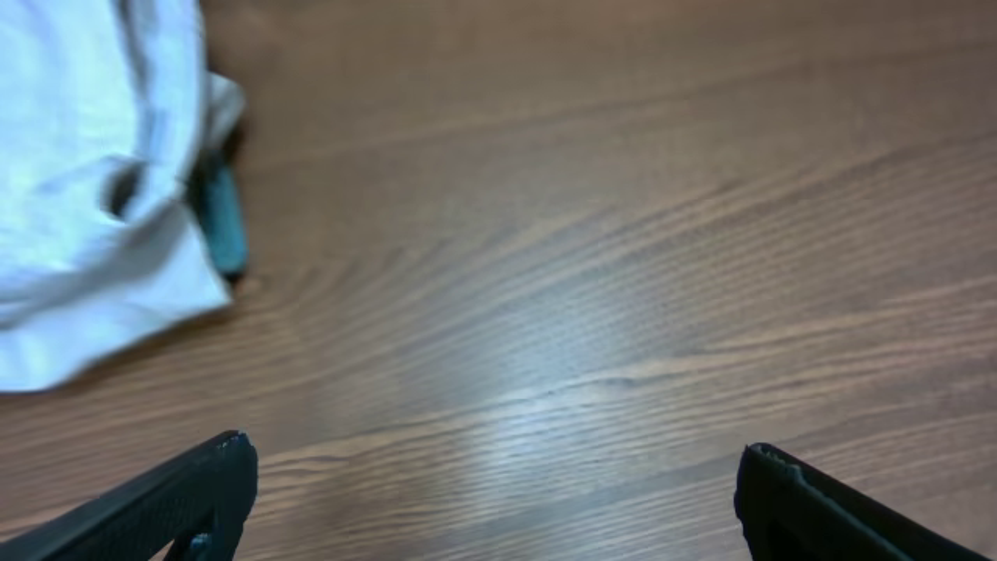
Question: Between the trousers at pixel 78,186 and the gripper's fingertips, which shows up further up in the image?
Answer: The trousers at pixel 78,186 is further up in the image.

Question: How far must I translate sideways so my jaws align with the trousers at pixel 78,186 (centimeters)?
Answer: I'd say 21.8 centimeters left.

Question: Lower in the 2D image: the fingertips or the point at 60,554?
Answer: The point at 60,554 is lower in the 2D image.

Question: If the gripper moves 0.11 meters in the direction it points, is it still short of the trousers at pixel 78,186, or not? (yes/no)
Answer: Yes.

